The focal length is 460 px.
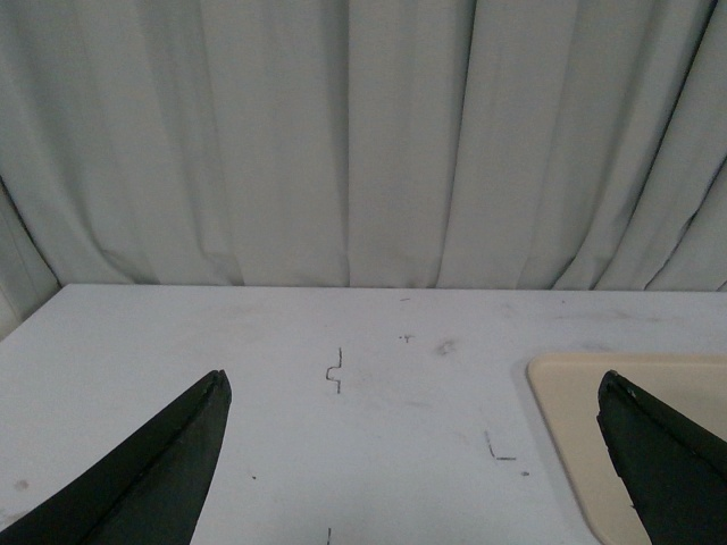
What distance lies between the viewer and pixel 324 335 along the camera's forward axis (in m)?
0.54

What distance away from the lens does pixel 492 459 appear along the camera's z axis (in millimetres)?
388

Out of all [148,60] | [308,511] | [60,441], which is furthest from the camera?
[148,60]

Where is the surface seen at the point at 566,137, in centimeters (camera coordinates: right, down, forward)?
(22.0, -15.3, 48.8)

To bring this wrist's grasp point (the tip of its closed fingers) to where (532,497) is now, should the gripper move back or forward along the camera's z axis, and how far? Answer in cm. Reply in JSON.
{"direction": "forward", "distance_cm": 25.5}

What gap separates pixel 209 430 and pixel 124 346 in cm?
49.5

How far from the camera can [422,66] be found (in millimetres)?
440

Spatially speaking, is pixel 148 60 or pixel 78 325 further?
pixel 78 325

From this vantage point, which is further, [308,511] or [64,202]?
[64,202]

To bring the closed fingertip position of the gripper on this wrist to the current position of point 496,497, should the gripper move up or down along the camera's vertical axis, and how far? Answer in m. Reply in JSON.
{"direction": "down", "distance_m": 0.152}

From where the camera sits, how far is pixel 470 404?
442 mm

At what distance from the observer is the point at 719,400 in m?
0.45

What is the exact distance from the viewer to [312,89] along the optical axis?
1.507 ft

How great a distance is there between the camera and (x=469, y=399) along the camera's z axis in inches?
17.70

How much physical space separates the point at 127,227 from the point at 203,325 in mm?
158

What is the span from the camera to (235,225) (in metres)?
0.55

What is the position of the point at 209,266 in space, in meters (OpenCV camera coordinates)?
(-0.202, -0.017, 0.594)

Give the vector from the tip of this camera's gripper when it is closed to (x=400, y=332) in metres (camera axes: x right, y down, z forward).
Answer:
(0.035, 0.042, 0.440)

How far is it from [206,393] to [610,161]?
1.752 ft

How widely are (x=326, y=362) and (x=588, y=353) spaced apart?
0.947ft

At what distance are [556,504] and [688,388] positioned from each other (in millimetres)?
224

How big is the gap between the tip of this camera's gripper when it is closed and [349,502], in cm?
29.6

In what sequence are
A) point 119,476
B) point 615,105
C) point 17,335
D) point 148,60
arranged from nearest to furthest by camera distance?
point 119,476 < point 148,60 < point 615,105 < point 17,335

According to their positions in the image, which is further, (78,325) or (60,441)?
(78,325)

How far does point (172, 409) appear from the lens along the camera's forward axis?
0.08 meters

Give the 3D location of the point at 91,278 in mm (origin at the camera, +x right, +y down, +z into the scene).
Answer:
(-378, 0, 626)

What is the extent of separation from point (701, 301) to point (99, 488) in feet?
2.38
